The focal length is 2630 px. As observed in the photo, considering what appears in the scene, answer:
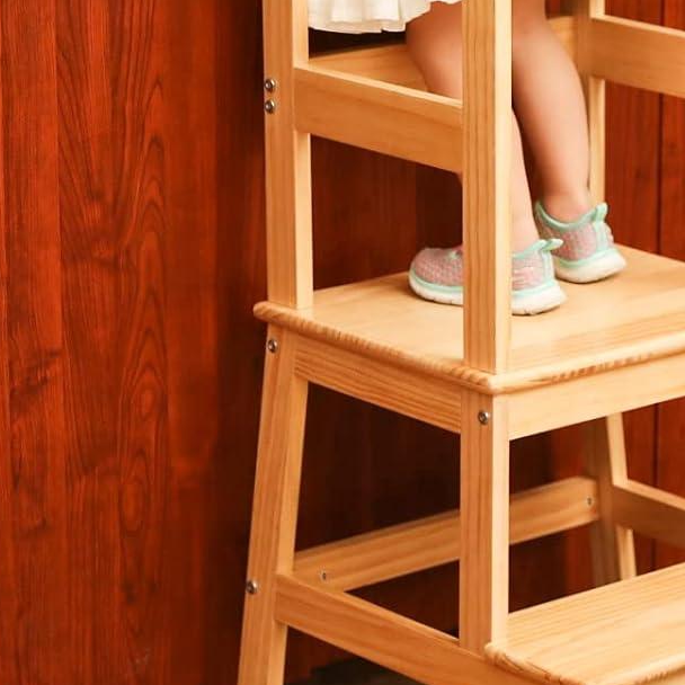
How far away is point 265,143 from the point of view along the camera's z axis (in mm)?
2331

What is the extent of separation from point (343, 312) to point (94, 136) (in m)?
0.26

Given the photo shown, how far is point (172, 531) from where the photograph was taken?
2.41 m

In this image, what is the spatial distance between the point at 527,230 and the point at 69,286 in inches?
15.7

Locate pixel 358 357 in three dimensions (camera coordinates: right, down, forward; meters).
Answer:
(0.01, 0.01, 2.23)

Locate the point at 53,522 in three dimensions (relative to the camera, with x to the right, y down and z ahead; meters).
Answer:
(-0.25, 0.16, 2.33)

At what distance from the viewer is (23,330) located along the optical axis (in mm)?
2262

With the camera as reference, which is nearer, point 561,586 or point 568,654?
point 568,654

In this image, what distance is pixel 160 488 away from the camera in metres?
2.39

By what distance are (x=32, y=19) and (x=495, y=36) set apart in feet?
1.39

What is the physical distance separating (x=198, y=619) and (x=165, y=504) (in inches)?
5.0

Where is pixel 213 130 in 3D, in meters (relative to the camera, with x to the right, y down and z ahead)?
(-0.11, -0.19, 2.33)

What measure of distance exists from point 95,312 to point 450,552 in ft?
1.35

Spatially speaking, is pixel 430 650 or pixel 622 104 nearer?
pixel 430 650

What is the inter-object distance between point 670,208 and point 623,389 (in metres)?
0.55

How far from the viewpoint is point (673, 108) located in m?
2.66

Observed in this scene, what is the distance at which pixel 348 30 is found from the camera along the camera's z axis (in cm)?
226

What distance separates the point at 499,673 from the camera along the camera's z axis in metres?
2.14

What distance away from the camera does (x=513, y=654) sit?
212 cm

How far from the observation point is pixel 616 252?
2366 millimetres
